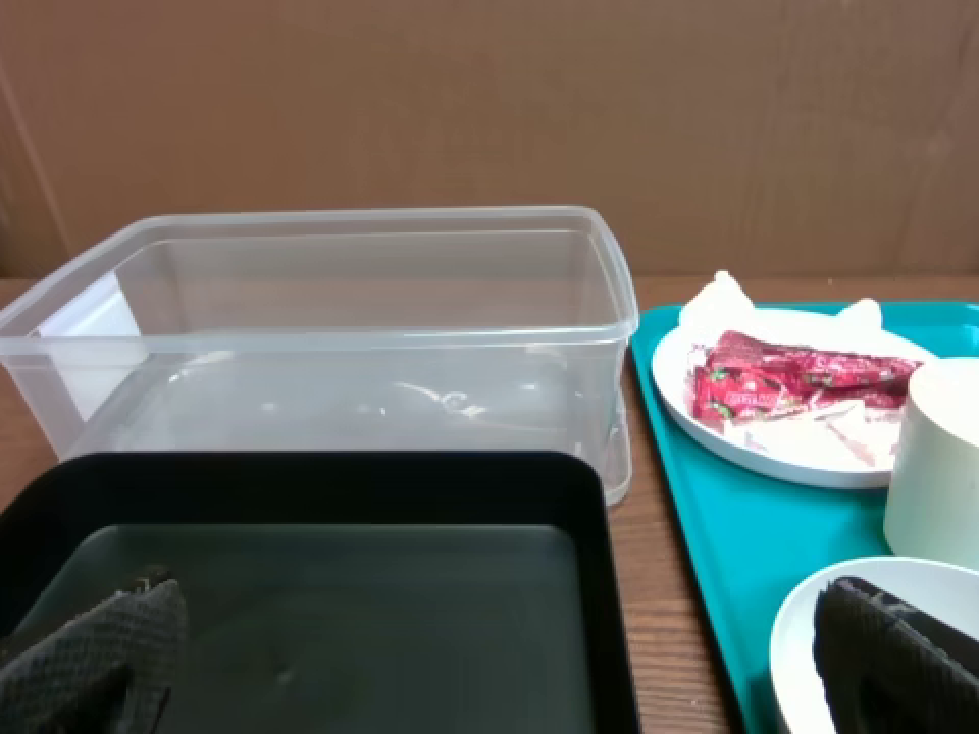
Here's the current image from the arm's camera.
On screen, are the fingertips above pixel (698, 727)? yes
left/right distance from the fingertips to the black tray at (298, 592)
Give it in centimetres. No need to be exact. left by 9 cm
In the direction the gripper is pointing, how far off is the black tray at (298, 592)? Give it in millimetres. 155 mm
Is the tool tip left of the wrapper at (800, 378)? yes
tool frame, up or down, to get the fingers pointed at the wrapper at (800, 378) down
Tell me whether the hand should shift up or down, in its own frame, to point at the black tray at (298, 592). down
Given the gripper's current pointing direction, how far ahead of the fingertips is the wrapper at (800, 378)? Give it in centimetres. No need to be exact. 28 cm
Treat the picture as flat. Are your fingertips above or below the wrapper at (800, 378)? below
